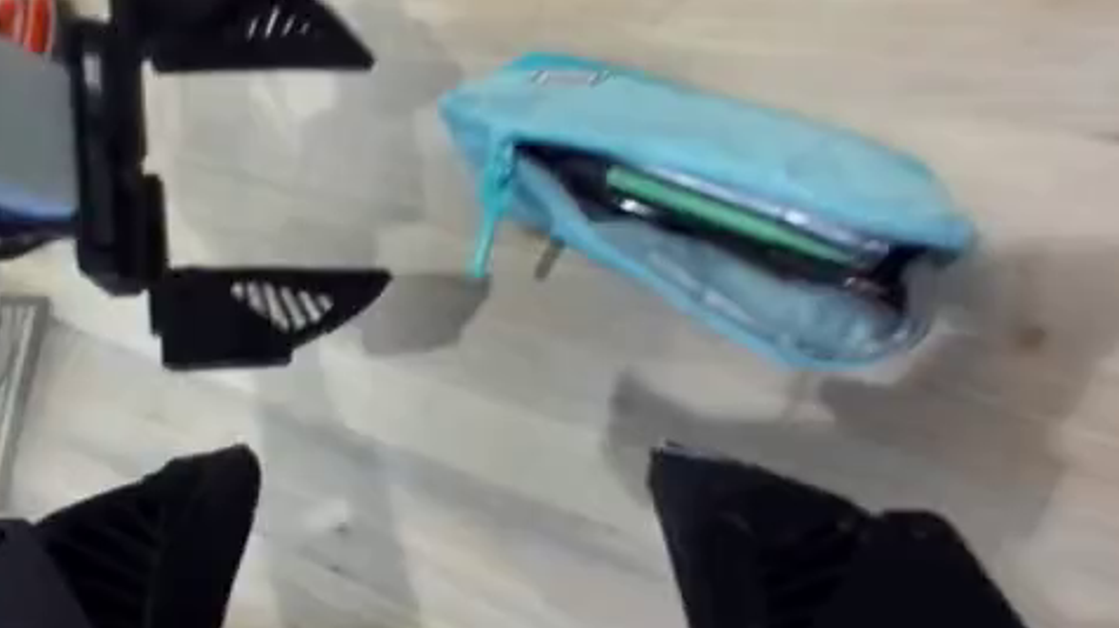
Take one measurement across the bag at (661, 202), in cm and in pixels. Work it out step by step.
Actual size ≈ 20.8 cm
Edge pixels: (460, 146), (933, 278)
Size in pixels = √((933 - 460)² + (278 - 146)²) = 491 px
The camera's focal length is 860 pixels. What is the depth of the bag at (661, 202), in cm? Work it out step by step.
Distance from the camera = focal length × actual size / size in pixels = 860 × 20.8 / 491 = 36.4 cm
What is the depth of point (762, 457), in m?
0.415
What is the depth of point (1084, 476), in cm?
35.6
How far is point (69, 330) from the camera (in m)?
0.639
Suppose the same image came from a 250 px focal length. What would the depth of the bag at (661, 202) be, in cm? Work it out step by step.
Distance from the camera = focal length × actual size / size in pixels = 250 × 20.8 / 491 = 10.6 cm
